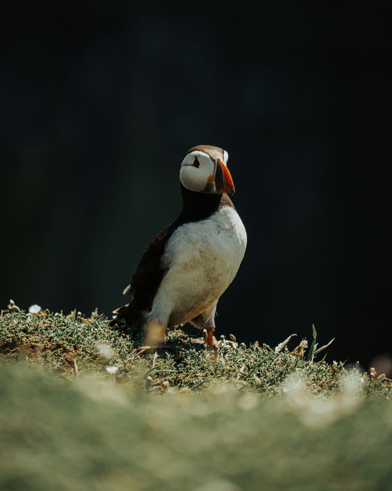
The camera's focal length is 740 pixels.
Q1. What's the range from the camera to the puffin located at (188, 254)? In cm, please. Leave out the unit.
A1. 71.8

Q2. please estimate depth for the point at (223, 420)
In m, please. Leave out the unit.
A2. 0.463

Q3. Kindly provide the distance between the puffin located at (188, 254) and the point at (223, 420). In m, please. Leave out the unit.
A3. 0.275

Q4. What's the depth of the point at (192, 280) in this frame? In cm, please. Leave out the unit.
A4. 72.4

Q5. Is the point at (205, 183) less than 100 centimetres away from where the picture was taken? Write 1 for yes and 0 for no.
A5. 1

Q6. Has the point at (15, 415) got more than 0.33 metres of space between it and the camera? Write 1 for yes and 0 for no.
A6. 1

